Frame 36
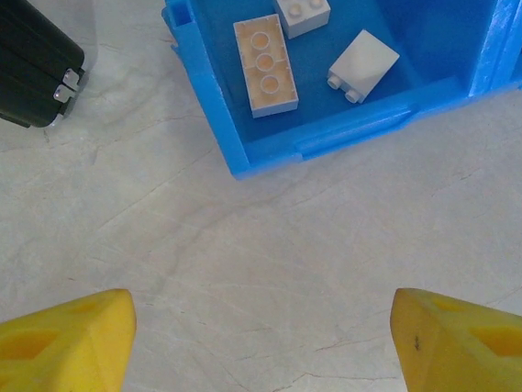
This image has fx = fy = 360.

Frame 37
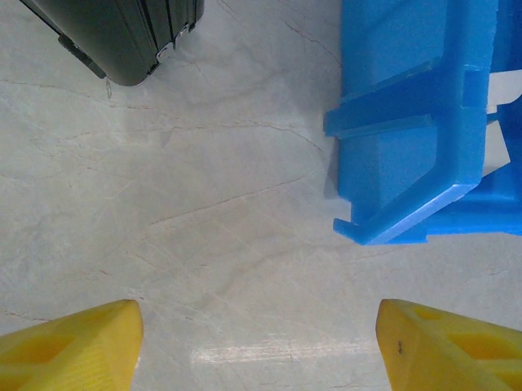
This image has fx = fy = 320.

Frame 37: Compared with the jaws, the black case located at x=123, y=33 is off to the left.
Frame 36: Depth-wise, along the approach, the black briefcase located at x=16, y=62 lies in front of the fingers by 140 mm.
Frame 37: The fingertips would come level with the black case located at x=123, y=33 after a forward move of 56 mm.
